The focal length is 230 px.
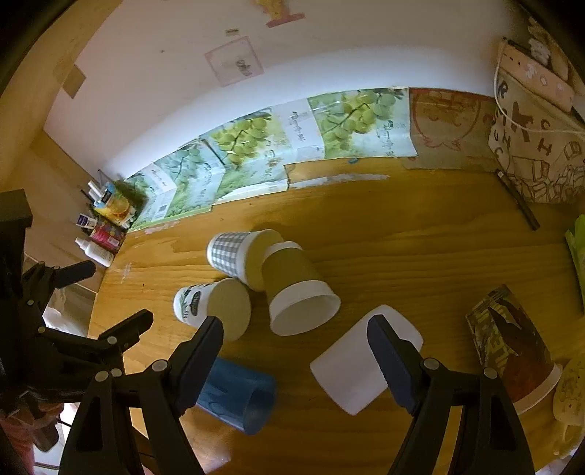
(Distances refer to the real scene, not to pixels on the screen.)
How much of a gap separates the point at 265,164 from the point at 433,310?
0.355 metres

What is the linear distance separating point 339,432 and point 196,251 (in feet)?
1.097

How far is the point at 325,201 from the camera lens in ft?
1.005

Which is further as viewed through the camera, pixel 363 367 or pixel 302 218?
pixel 302 218

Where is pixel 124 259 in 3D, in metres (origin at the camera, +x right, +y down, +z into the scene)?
(-0.436, 0.004, 0.449)

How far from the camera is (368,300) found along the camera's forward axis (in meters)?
0.230

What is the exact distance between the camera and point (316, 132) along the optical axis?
33.7 cm

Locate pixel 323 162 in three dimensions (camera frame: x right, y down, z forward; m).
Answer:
(0.045, -0.157, 0.344)

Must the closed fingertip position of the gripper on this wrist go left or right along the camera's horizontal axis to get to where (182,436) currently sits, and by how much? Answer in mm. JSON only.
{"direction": "left", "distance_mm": 34}

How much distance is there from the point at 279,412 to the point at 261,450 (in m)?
0.059

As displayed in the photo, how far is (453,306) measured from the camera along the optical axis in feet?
0.630

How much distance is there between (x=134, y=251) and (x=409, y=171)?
1.923 feet

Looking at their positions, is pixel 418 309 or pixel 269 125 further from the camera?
pixel 269 125

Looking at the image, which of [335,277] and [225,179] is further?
[225,179]

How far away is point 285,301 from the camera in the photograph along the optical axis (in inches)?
7.43

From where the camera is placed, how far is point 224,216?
1.195 ft

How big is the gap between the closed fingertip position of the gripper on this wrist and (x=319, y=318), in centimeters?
10.6

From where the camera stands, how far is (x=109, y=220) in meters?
0.448

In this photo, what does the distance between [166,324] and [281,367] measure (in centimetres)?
20.9

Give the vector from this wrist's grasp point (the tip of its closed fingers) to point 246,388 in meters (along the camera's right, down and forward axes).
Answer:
(-0.046, 0.082, 0.047)

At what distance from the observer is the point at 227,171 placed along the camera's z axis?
0.425 meters

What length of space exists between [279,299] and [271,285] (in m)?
0.024

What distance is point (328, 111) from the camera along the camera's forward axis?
293 mm

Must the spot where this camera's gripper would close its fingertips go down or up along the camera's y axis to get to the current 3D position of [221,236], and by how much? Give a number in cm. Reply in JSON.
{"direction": "up", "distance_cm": 6.2}

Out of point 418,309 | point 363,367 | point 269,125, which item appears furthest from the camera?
point 269,125

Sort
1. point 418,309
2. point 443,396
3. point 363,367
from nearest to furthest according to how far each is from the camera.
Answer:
point 443,396 → point 363,367 → point 418,309

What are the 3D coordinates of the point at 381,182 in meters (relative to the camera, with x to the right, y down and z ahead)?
(0.121, -0.107, 0.290)
